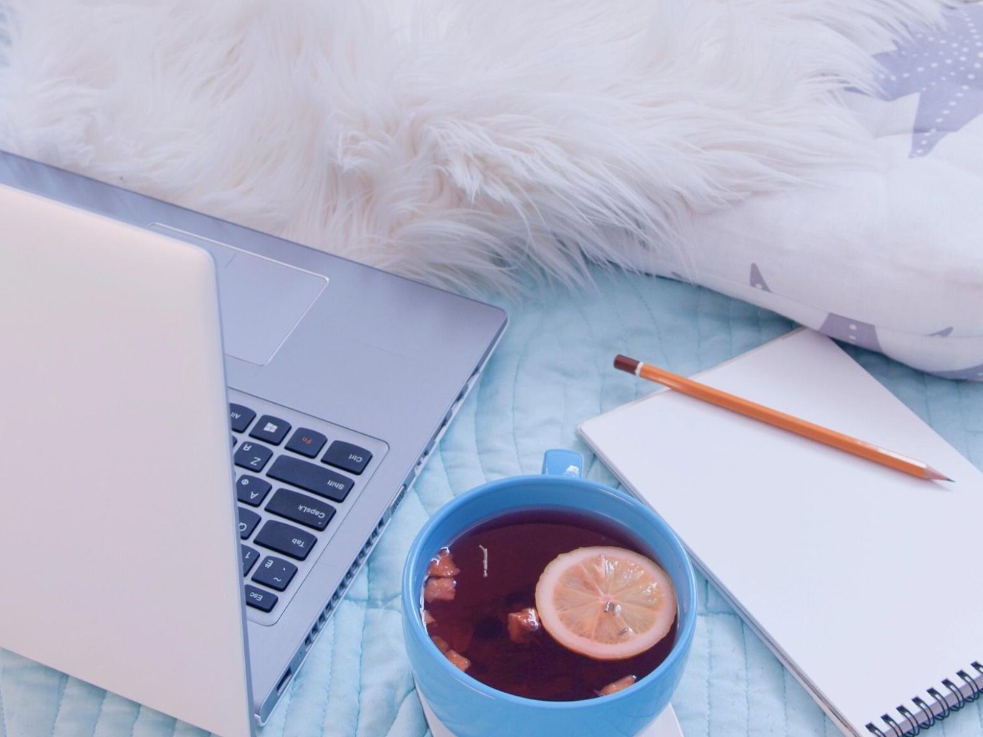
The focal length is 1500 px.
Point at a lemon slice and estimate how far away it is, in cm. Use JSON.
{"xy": [605, 602], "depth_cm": 56.7}
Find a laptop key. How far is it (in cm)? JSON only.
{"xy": [310, 477], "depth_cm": 65.7}
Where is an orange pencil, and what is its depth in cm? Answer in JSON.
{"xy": [777, 419], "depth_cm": 69.4}
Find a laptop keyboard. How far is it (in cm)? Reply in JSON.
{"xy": [286, 495], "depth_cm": 64.9}
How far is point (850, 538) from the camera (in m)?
0.652
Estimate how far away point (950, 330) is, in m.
0.707
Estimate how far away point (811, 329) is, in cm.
74.6
